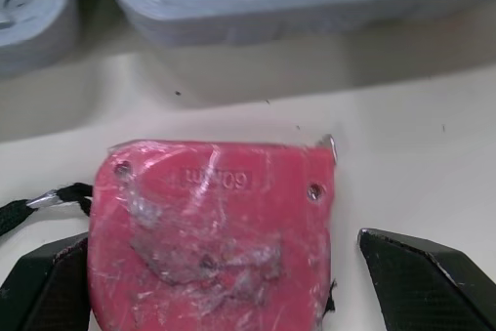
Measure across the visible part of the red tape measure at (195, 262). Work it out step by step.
Actual size ≈ 5.3 cm
Edge pixels: (89, 262), (329, 262)
Size in pixels = 329 - 89 = 240 px
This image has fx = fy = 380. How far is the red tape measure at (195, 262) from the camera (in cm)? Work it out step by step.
Depth = focal length · actual size / size in pixels = 380 · 5.3 / 240 = 8.4 cm
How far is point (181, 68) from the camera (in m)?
0.11
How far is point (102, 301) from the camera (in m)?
0.08
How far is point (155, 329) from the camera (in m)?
0.08
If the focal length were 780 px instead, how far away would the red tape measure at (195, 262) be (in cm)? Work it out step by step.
Depth = focal length · actual size / size in pixels = 780 · 5.3 / 240 = 17.2 cm
